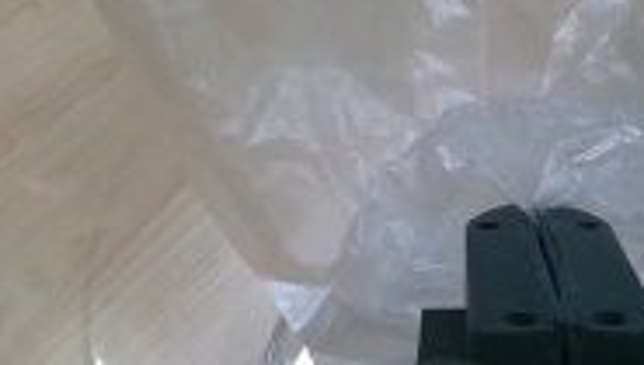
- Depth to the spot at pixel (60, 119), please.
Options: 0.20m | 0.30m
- 0.30m
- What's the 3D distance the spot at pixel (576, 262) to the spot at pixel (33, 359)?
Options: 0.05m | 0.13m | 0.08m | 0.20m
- 0.20m
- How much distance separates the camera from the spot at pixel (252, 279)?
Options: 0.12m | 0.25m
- 0.25m
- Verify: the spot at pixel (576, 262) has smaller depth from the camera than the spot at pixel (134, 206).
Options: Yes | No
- Yes
